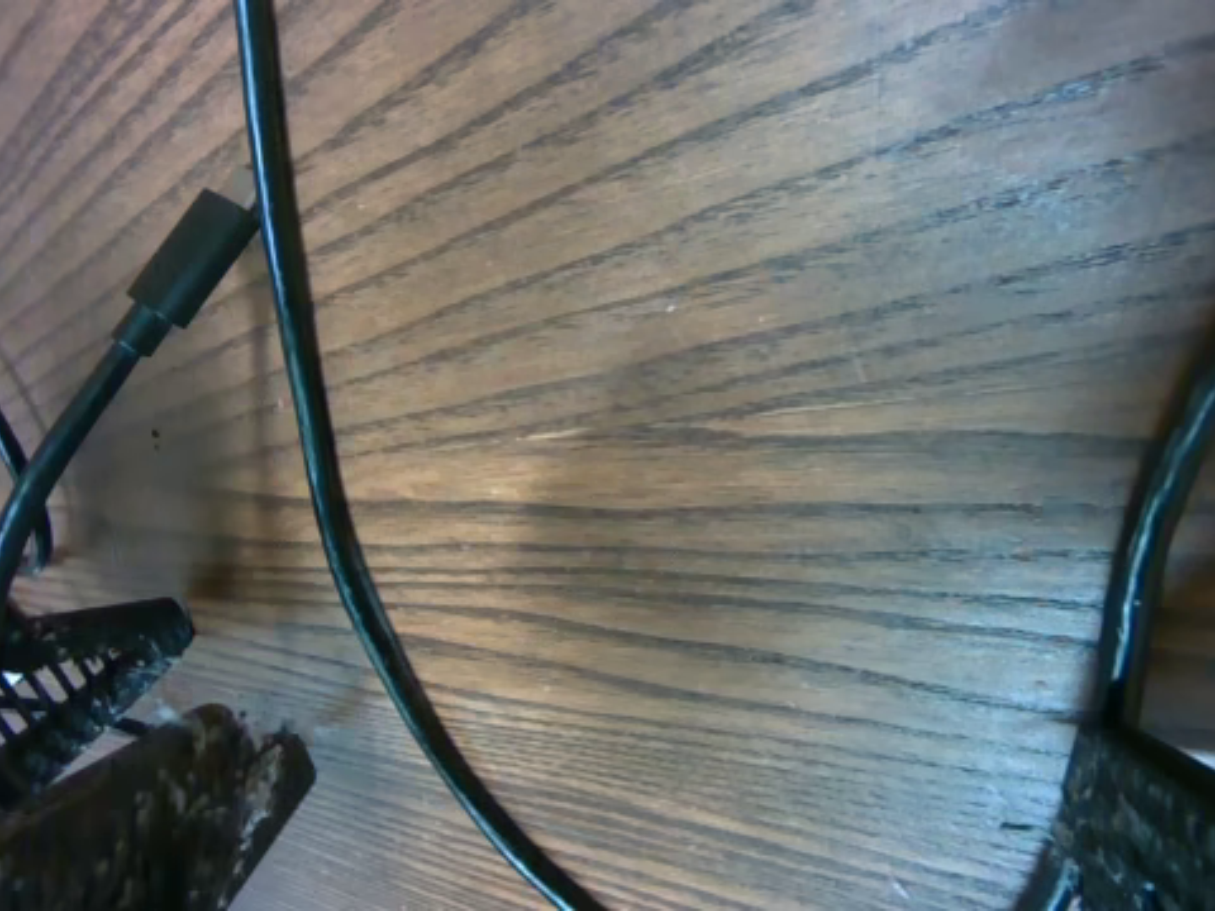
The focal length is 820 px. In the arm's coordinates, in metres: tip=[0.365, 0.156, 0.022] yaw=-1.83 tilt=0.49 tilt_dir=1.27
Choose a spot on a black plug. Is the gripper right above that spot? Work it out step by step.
Black plug: at (188, 254)
Where the gripper would land: (771, 616)
Error right in the image ≈ -0.100 m
Error up in the image ≈ 0.046 m
Image right, in the arm's axes = (cos(yaw), sin(yaw)) = (cos(-1.83), sin(-1.83)) = (-0.256, -0.967)
Image up, in the arm's axes = (-sin(yaw), cos(yaw)) = (0.967, -0.256)
Move = error right * image right + error up * image up = -0.100 * (-0.256, -0.967) + 0.046 * (0.967, -0.256) = (0.070, 0.085) m
Goal = tip + move = (0.365, 0.156) + (0.070, 0.085) = (0.435, 0.241) m
Distance to move = sqrt(0.070^2 + 0.085^2) = 0.110 m
Lined up (within 0.02 m)? 0.110 >= 0.02, so no
